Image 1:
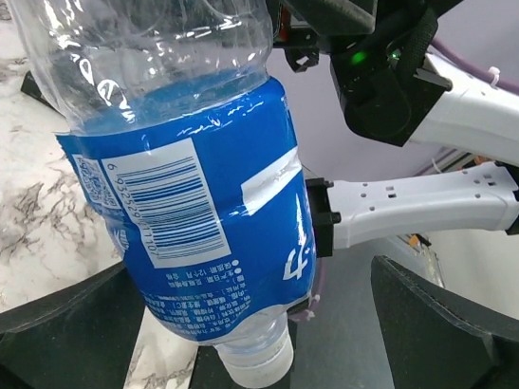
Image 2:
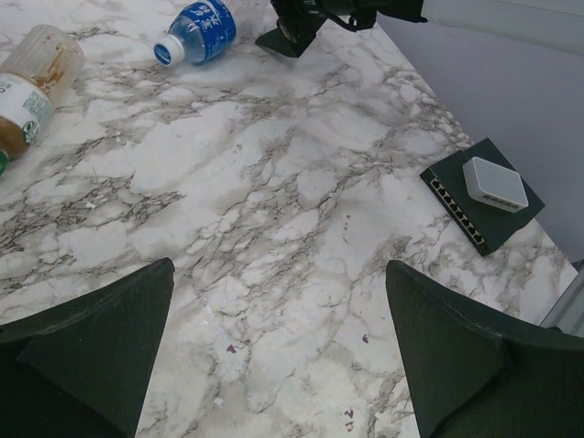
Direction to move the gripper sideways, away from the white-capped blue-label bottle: right.
